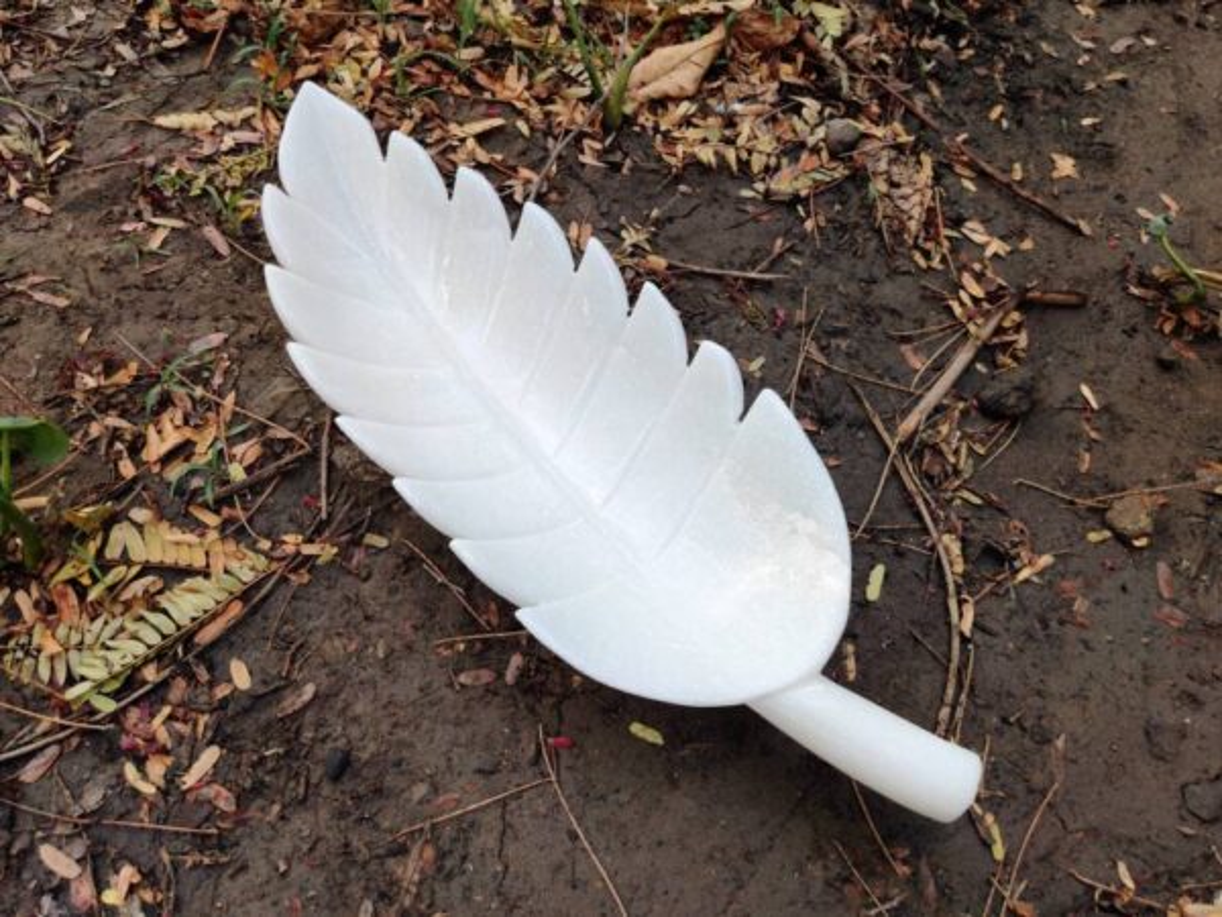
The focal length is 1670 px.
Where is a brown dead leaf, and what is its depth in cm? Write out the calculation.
Location: (675, 68)
Edge pixels: (630, 94), (724, 39)
Size in the image = √((724 - 630)² + (94 - 39)²) = 109 px
Physical size ≈ 4.9 cm
Depth = focal length × physical size / size in the image = 1670 × 4.9 / 109 = 75.1 cm
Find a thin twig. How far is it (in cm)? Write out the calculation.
Location: (939, 555)
Edge pixels: (858, 388), (943, 734)
Size in the image = √((943 - 858)² + (734 - 388)²) = 356 px
Physical size ≈ 12.6 cm
Depth = focal length × physical size / size in the image = 1670 × 12.6 / 356 = 59.1 cm
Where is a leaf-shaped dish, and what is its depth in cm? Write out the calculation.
Location: (575, 447)
Edge pixels: (282, 159), (954, 814)
Size in the image = √((954 - 282)² + (814 - 159)²) = 938 px
Physical size ≈ 33.0 cm
Depth = focal length × physical size / size in the image = 1670 × 33.0 / 938 = 58.8 cm
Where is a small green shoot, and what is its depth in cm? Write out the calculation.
Location: (1178, 259)
Edge pixels: (1155, 217), (1200, 302)
Size in the image = √((1200 - 1155)² + (302 - 217)²) = 96 px
Physical size ≈ 4.1 cm
Depth = focal length × physical size / size in the image = 1670 × 4.1 / 96 = 71.3 cm
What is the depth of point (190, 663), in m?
0.59
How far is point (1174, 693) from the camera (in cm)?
59.8
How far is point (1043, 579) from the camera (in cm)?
62.2
